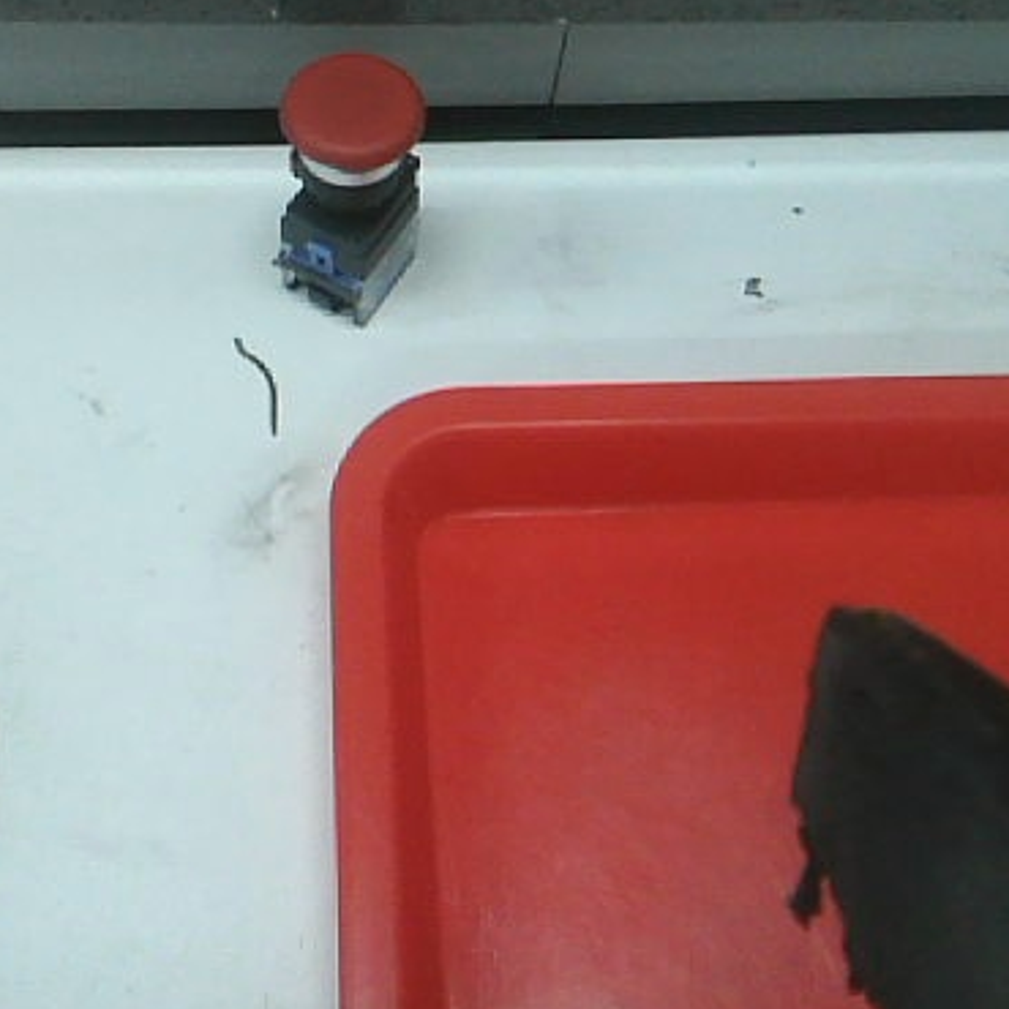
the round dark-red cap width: 3.7 centimetres
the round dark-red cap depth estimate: 34.8 centimetres
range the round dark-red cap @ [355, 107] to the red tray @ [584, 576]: 13.9 centimetres
